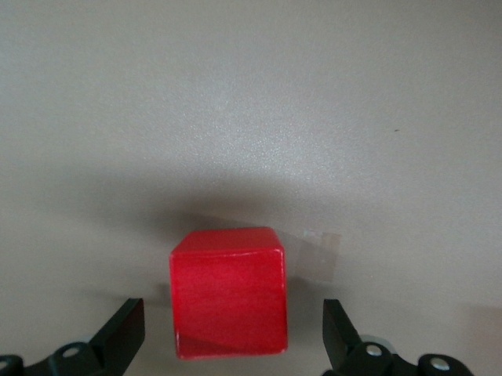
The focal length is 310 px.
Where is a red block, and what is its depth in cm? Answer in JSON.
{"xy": [227, 272], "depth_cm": 12.6}
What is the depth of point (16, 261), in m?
0.165
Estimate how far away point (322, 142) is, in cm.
16.7
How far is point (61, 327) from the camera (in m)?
0.169
